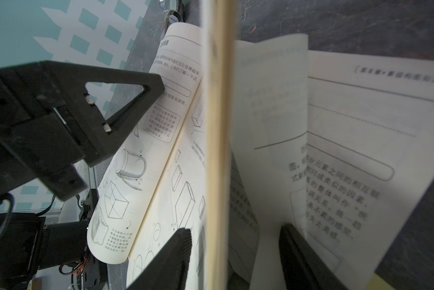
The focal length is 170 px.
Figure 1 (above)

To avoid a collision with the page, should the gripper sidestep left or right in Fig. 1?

Right.

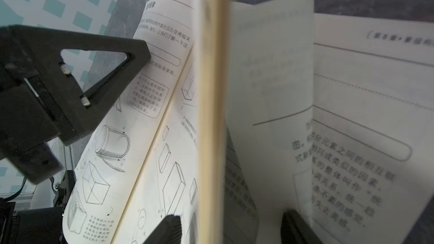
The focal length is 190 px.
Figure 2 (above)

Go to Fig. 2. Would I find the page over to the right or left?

Left.

